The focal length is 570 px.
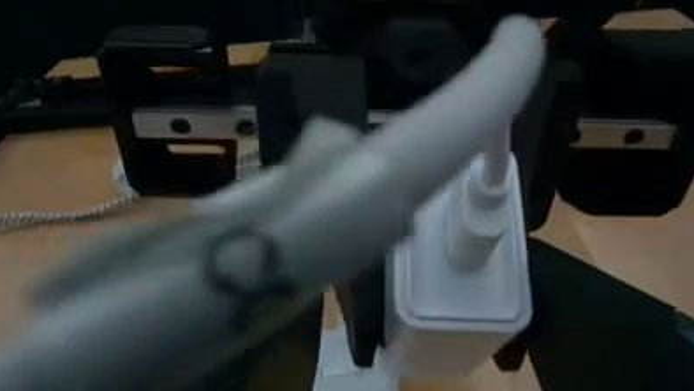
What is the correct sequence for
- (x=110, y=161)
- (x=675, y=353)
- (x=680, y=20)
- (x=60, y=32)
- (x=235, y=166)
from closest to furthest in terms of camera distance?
1. (x=675, y=353)
2. (x=235, y=166)
3. (x=110, y=161)
4. (x=680, y=20)
5. (x=60, y=32)

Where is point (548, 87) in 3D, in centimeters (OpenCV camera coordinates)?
(5.5, -3.0, 15.3)

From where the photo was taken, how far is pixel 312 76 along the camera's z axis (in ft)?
0.491

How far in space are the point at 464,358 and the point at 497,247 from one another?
0.025 m

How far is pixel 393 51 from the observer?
170 millimetres

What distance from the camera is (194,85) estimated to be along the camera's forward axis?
0.557 feet

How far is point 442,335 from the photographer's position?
9.5cm

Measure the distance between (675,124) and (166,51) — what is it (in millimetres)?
153

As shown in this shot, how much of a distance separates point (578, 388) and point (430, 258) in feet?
0.097

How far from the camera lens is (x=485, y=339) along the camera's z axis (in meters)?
0.096

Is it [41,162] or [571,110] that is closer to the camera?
[571,110]

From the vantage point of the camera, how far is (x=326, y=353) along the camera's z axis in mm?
258

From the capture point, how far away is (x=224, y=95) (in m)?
0.172

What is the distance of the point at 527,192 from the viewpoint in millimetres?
148

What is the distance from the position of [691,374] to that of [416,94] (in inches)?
4.98

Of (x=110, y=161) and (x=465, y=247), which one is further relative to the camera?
(x=110, y=161)

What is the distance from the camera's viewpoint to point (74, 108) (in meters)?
0.547

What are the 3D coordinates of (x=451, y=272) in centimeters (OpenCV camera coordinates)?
(1.7, 1.3, 9.5)

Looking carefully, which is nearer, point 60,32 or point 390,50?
point 390,50

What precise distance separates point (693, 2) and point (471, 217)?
0.635 metres

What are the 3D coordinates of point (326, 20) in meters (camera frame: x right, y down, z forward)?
(-0.007, -0.056, 0.181)

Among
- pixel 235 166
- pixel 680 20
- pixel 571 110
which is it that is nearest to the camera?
pixel 571 110

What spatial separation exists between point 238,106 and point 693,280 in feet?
0.963
